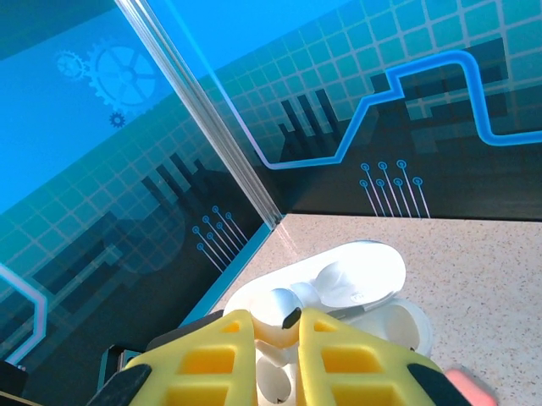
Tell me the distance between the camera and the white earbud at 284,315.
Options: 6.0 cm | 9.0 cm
9.0 cm
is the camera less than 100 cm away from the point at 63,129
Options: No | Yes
Yes
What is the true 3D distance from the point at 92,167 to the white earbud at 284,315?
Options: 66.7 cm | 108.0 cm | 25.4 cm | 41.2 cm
66.7 cm
